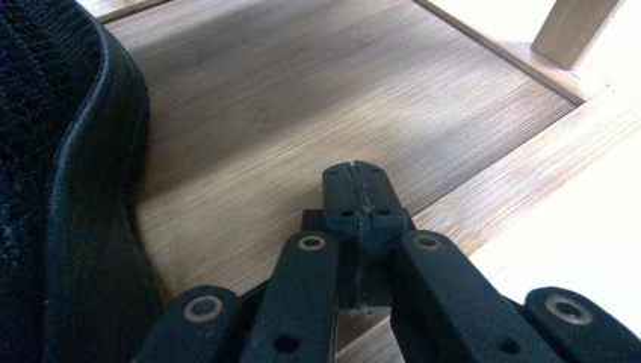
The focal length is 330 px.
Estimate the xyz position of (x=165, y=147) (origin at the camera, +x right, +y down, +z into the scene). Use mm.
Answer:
(-65, -14, 138)

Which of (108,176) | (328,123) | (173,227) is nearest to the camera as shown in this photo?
(108,176)

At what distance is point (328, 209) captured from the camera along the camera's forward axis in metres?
0.080

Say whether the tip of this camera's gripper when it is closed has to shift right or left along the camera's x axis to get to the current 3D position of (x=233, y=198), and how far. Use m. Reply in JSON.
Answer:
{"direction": "left", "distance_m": 0.042}

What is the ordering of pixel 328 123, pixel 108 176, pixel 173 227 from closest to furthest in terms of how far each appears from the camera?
pixel 108 176 < pixel 173 227 < pixel 328 123

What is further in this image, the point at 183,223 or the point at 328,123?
the point at 328,123

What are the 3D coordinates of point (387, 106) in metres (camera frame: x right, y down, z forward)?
(0.029, -0.033, 0.142)

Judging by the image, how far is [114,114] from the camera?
0.106m

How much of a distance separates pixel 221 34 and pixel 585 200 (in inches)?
7.17

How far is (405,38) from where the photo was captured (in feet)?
0.542

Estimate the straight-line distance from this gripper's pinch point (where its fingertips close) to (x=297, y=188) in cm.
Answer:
2.2

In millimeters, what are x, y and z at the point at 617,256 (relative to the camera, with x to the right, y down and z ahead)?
(94, 24, 103)

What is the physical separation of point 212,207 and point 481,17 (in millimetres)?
157

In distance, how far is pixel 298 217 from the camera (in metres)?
0.117

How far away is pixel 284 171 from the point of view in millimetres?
128

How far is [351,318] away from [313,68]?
0.117 meters

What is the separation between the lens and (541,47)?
0.143 m

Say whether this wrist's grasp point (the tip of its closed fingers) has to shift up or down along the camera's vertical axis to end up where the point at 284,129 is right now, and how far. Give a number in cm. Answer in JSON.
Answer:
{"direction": "up", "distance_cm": 3.0}

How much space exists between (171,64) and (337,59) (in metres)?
0.085

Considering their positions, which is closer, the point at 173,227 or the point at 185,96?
the point at 173,227

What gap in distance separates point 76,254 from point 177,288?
0.092 feet

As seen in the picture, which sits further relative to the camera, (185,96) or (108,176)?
(185,96)

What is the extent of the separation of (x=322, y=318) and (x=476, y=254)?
0.073m

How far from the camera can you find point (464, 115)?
137 mm

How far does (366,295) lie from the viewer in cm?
8.1

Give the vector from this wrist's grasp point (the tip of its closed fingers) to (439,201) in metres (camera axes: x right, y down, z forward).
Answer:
(0.031, -0.001, -0.001)

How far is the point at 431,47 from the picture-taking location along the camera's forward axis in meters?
0.160
